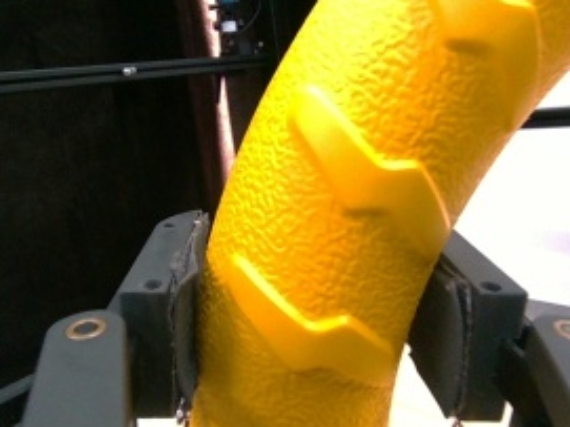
> Is pixel (350, 43) less than 15 cm from the camera? Answer yes or no.
Yes.
> distance from camera to pixel (375, 87) (centimetres)? Roughly is fine.
6
> Is it the case that pixel (91, 55) is closer to the camera than pixel (184, 53)? Answer yes or no.
Yes.
> Guess how far pixel (184, 207) is from the lens. Report lengths in centimetres. Roughly is fine.
132
